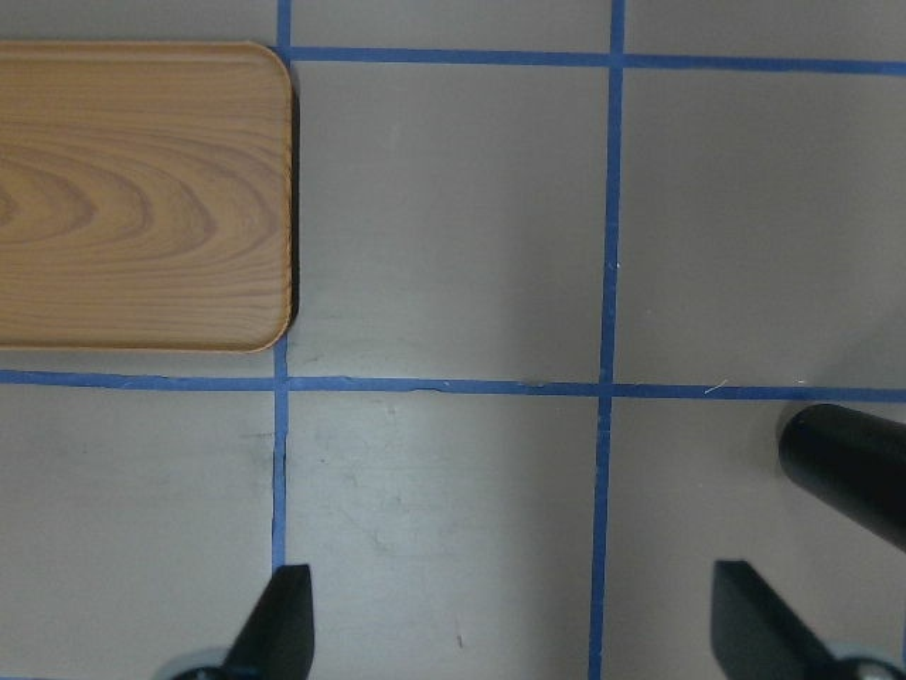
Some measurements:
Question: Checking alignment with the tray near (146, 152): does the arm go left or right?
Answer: left

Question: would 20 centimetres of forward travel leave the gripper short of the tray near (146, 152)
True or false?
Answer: true

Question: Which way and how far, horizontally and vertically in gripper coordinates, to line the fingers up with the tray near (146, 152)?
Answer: left 23.8 centimetres / up 16.2 centimetres

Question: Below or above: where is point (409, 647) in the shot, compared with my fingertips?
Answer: below

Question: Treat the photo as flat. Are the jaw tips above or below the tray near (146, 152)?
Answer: below

